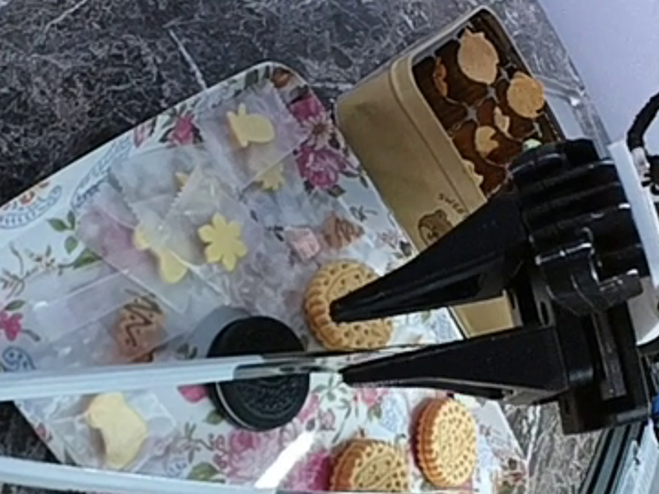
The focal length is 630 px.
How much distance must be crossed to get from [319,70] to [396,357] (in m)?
0.204

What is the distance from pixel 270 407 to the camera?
0.238m

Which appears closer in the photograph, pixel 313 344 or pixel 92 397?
pixel 92 397

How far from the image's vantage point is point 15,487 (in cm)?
17.5

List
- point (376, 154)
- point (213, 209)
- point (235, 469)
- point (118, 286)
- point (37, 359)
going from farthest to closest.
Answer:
1. point (376, 154)
2. point (213, 209)
3. point (235, 469)
4. point (118, 286)
5. point (37, 359)

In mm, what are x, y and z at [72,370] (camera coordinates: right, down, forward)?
(-82, 39, 186)

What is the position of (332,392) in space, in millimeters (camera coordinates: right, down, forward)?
(2, 66, 283)

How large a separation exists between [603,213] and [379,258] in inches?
8.07

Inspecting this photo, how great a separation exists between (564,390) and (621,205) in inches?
3.49

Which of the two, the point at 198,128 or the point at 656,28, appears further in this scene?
the point at 656,28

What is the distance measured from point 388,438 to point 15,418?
0.184m

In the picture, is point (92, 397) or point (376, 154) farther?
point (376, 154)

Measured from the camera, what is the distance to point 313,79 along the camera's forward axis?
13.87 inches

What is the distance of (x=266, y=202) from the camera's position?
11.30 inches

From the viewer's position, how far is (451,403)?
12.89 inches

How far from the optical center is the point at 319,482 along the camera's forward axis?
26.1 centimetres

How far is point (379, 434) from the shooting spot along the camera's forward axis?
0.298m

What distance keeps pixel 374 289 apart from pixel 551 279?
3.65 inches

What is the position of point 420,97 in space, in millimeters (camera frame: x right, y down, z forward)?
(48, -76, 317)

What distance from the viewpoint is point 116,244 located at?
21.9 centimetres

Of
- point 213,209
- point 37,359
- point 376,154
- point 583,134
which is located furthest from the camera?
point 583,134

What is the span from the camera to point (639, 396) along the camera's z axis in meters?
0.189

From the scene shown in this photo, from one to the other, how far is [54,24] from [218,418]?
18.0 cm
